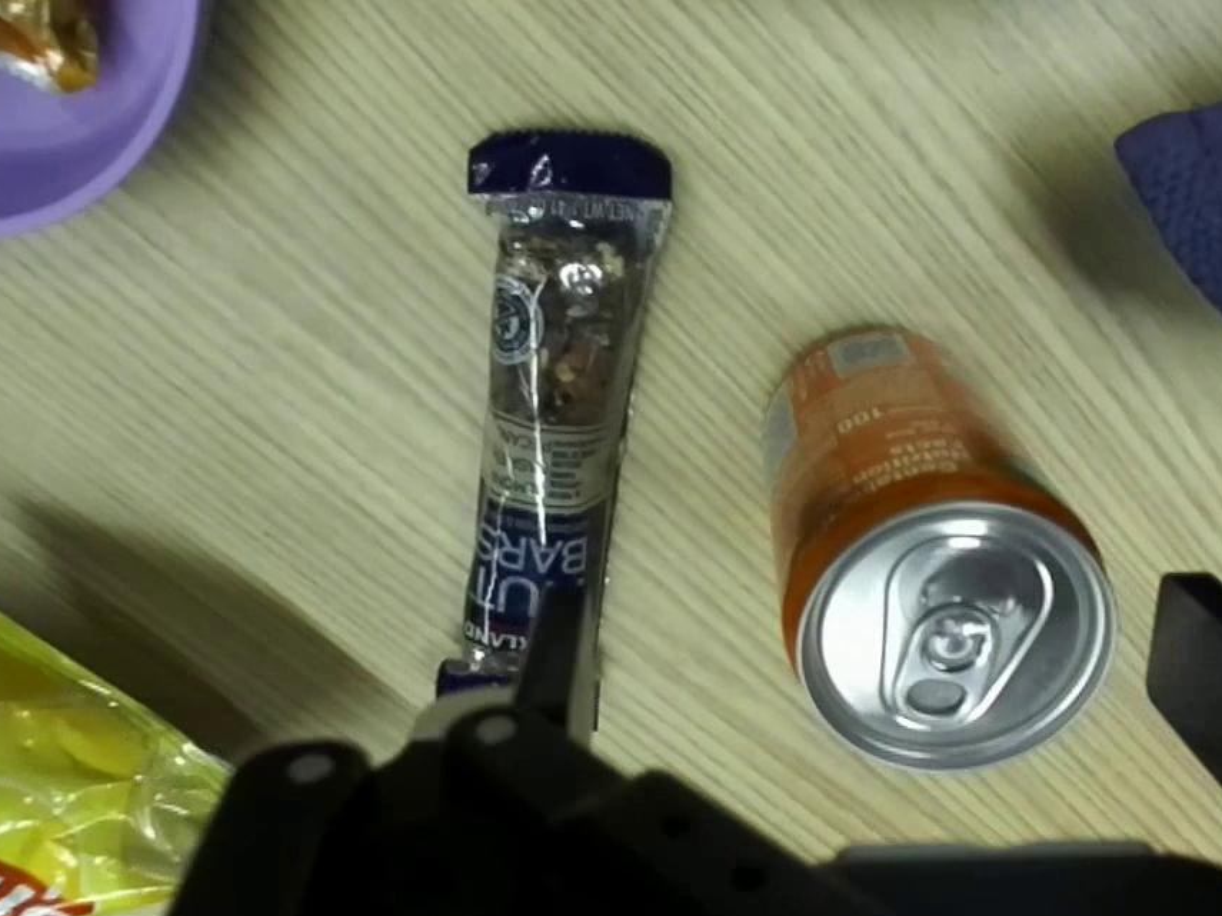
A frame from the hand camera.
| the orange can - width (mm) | 51 |
